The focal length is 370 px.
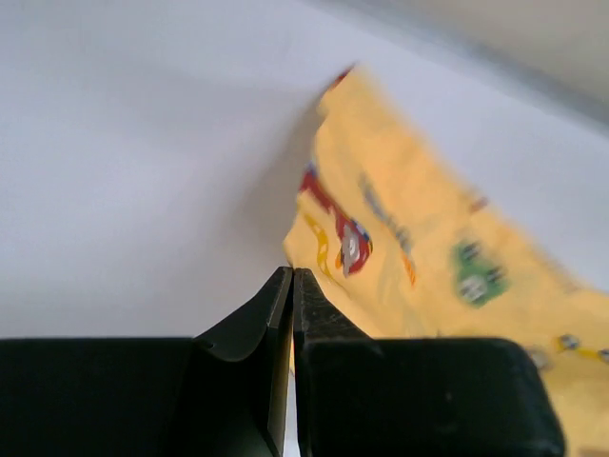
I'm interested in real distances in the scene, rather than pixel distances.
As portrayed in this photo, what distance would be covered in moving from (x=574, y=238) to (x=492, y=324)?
18.6 centimetres

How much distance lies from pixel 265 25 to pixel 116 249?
0.277 meters

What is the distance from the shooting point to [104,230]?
0.341 meters

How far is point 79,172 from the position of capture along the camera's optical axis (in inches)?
13.27

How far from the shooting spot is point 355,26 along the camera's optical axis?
1.392ft

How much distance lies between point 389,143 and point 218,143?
0.621ft

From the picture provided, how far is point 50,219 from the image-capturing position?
32.9 centimetres

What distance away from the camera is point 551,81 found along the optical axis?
1.578ft

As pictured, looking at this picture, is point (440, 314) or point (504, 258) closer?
point (440, 314)

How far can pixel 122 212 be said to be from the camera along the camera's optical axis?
0.346m

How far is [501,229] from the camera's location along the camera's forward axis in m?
0.455

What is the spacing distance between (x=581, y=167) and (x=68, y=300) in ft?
2.100

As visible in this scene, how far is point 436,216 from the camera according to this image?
16.91 inches

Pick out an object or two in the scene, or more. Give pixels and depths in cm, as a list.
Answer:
- placemat (400, 248): 41.5 cm

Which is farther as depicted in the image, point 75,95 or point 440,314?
point 440,314

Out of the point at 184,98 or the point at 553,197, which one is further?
the point at 553,197

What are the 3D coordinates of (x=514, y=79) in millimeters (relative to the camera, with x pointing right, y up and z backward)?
(273, 204, -486)

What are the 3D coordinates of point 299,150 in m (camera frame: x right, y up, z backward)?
(-0.008, 0.088, -0.396)
